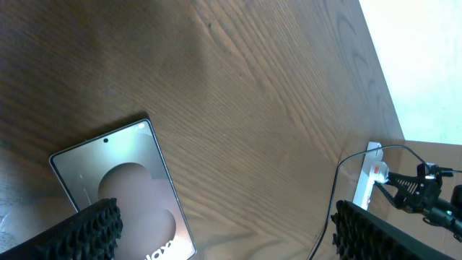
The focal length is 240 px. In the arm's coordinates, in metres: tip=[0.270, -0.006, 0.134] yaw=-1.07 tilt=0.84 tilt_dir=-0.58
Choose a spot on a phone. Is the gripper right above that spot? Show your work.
Phone: pixel (112, 167)
Where the gripper would land: (116, 159)
Offset right in the picture: about -0.003 m
Offset up in the picture: about -0.006 m
Picture right, in the arm's axes = (cos(yaw), sin(yaw)) = (cos(-1.07), sin(-1.07)) = (0.480, -0.877)
Picture up, in the arm's axes = (-sin(yaw), cos(yaw)) = (0.877, 0.480)
Move = offset right * picture right + offset up * picture up = -0.003 * (0.480, -0.877) + (-0.006) * (0.877, 0.480) = (-0.007, 0.000) m
Goal = tip + move = (0.270, -0.006) + (-0.007, 0.000) = (0.263, -0.006) m
Length of the move = sqrt((-0.007)^2 + 0.000^2) = 0.007 m
Lined up (within 0.02 m)? 0.007 < 0.02, so yes
